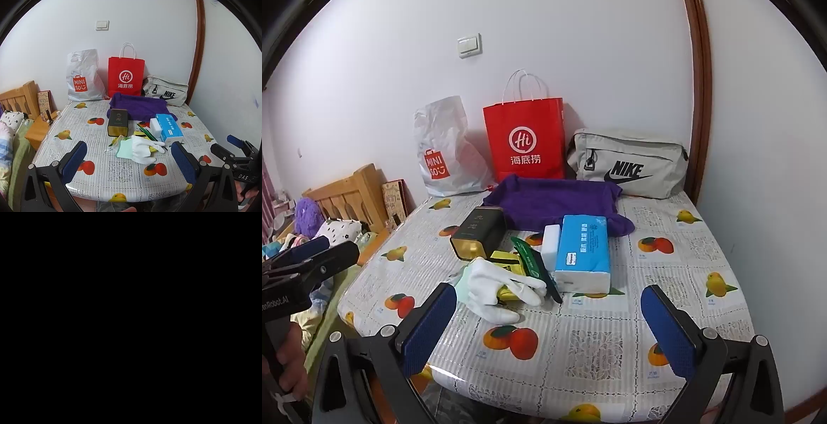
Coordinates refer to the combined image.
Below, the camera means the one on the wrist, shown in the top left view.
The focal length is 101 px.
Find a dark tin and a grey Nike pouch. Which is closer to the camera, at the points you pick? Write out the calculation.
Dark tin: at (117, 122), depth: about 39.2 cm
Grey Nike pouch: at (167, 91), depth: about 65.1 cm
Comparison: 39.2 < 65.1
Closer: dark tin
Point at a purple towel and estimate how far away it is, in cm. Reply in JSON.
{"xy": [139, 106], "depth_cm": 62.4}
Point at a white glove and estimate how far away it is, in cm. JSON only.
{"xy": [144, 150], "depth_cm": 30.7}
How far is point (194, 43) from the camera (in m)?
0.59
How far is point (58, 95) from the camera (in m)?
0.72
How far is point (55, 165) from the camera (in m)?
0.06
